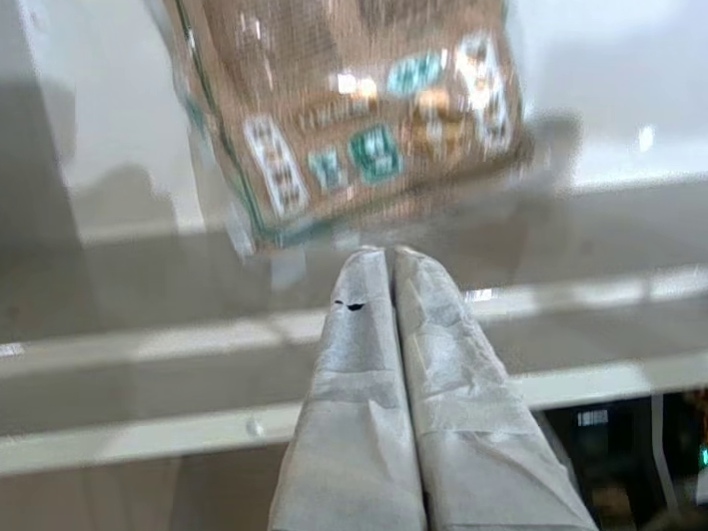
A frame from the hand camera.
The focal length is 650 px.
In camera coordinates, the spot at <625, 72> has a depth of 47cm.
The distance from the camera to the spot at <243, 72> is 40cm.
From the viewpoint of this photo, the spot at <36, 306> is 36cm away.
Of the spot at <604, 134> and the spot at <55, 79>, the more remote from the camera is the spot at <604, 134>.
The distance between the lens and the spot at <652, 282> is 35cm.
